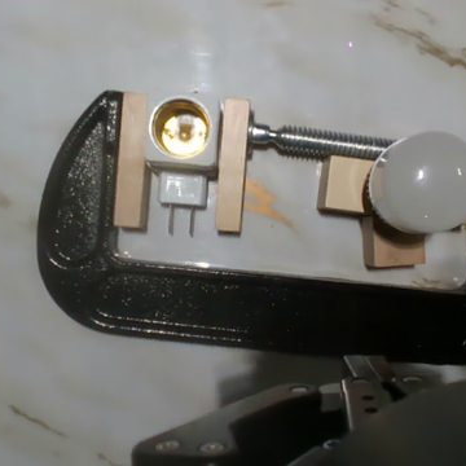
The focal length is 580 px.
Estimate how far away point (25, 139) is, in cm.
34.8
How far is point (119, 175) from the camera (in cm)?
32.8
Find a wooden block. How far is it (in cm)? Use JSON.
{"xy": [237, 105], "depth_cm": 33.0}
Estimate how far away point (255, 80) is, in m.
0.356
